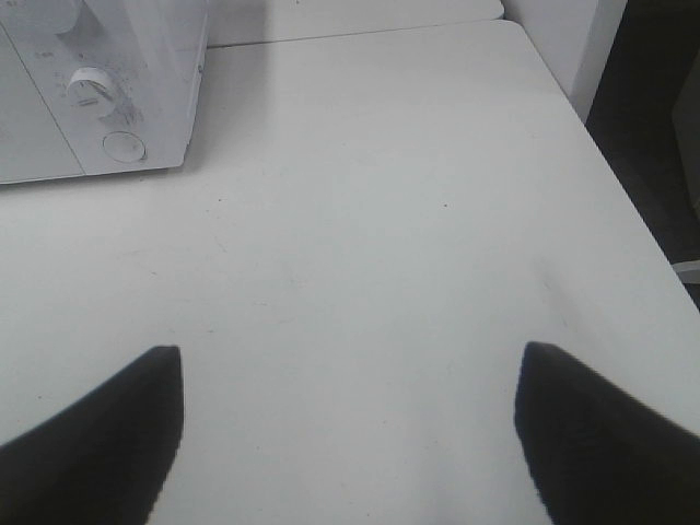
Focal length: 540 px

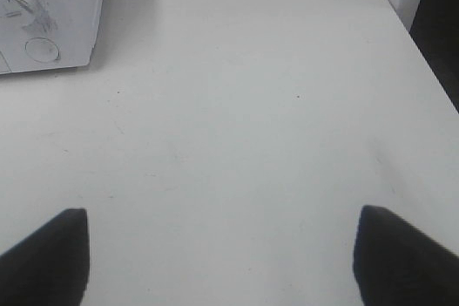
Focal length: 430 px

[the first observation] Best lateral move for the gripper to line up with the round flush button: left.
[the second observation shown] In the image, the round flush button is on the left.
